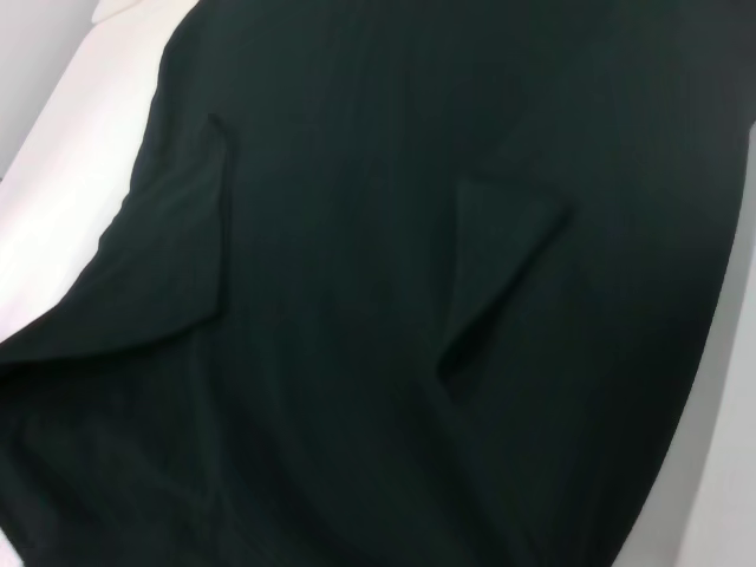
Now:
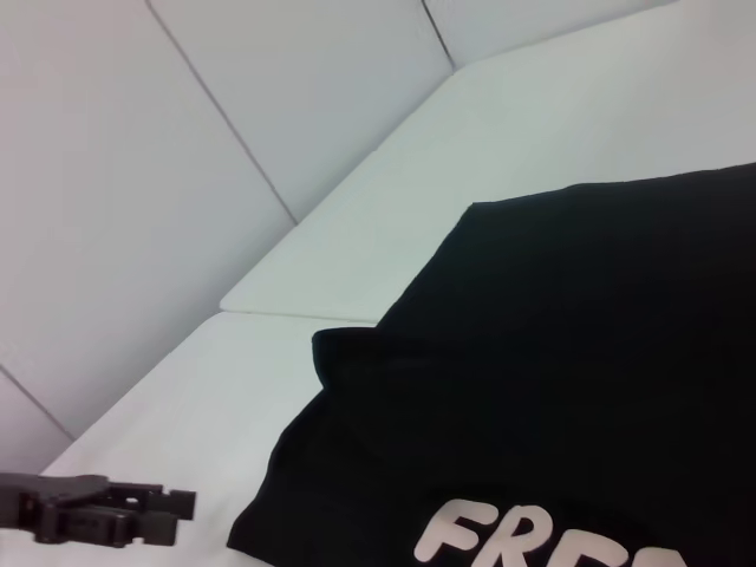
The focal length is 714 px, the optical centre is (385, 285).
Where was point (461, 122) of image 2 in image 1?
out of view
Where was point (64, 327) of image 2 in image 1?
out of view
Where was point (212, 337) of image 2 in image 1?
[91, 48]
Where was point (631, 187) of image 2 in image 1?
out of view
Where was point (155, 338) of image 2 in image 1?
[44, 74]
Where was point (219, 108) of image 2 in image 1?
out of view
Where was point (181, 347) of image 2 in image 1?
[68, 69]
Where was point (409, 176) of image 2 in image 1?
out of view
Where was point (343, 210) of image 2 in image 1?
out of view
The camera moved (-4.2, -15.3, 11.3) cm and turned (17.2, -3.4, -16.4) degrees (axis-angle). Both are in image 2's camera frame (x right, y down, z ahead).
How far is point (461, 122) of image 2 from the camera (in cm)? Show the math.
Same point in image 1: out of view, so can't triangulate
Depth by eye: about 96.2 cm
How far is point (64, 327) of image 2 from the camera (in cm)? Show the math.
Same point in image 1: out of view, so can't triangulate
Depth by eye: about 82.2 cm
